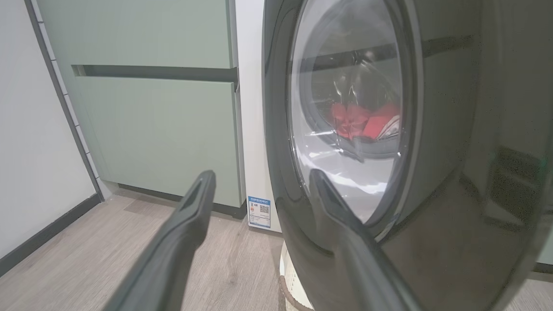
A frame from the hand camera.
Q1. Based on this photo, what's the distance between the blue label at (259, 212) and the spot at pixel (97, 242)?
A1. ~55.6 cm

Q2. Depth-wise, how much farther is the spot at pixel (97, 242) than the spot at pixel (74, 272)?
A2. ~10.5 cm

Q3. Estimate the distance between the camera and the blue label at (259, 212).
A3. ~72.6 cm

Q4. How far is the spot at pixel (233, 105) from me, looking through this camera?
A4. ~60.1 cm

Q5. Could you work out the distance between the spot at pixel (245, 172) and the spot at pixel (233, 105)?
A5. ~20.1 cm

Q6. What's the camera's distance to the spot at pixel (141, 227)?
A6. ~81.2 cm

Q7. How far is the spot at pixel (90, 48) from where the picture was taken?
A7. ~64.4 cm

